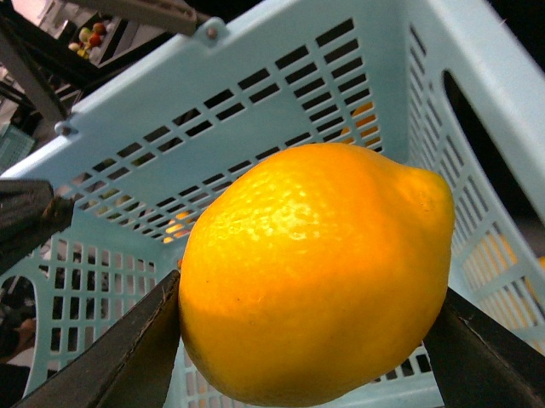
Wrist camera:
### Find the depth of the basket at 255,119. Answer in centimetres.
about 26.3 cm

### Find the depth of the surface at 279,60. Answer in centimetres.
about 23.0 cm

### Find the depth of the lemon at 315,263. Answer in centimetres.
about 6.8 cm

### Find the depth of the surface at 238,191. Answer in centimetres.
about 8.7 cm

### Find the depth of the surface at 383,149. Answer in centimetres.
about 31.2 cm

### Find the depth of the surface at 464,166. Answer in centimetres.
about 18.5 cm

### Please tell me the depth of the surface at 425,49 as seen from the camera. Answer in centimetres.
about 18.2 cm

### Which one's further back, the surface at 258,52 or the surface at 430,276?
the surface at 258,52

